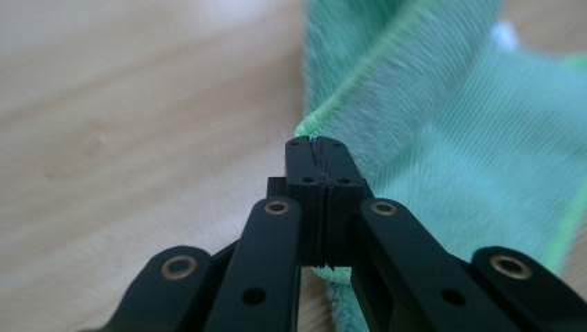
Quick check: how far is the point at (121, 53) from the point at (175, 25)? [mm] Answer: 35mm
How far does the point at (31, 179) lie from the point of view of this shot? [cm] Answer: 14.3cm
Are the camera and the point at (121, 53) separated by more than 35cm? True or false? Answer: false
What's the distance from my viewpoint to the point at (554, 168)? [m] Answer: 0.152m
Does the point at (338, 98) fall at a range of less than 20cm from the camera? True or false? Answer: true
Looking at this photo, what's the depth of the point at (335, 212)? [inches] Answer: 3.2in
